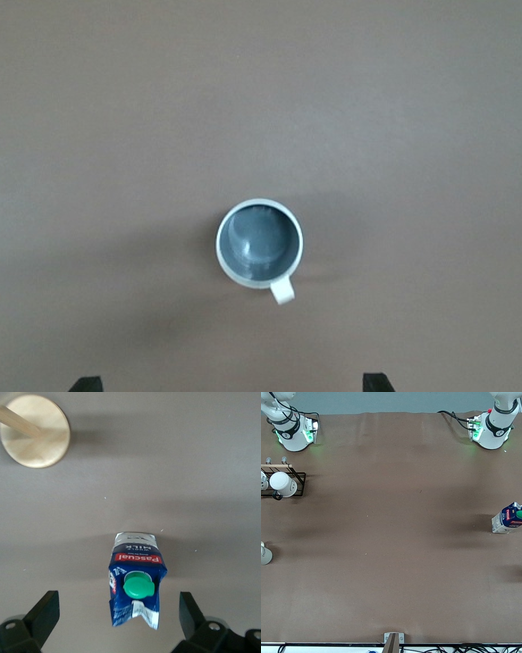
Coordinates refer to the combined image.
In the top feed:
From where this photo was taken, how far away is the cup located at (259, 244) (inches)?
~19.8 in.
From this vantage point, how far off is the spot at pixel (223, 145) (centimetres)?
~50.2 cm.
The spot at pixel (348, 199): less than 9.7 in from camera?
Nope.
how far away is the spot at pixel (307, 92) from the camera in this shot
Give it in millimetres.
~499 mm.
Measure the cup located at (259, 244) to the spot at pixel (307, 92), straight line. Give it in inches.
~7.1 in.
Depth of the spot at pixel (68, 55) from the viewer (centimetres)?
~50.1 cm.
